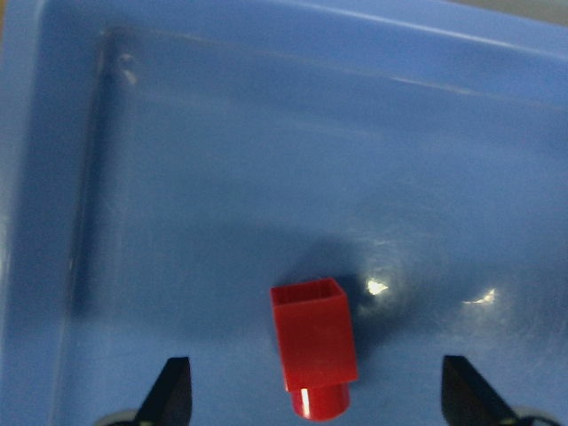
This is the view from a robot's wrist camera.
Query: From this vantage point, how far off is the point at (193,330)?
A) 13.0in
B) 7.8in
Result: B
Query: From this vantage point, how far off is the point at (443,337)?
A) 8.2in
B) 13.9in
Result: A
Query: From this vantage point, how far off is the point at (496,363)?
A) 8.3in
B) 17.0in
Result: A
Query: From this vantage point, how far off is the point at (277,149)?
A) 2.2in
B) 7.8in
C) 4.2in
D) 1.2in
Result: B
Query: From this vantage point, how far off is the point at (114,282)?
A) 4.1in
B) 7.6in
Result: B
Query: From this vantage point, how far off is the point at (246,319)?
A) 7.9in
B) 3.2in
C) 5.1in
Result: A
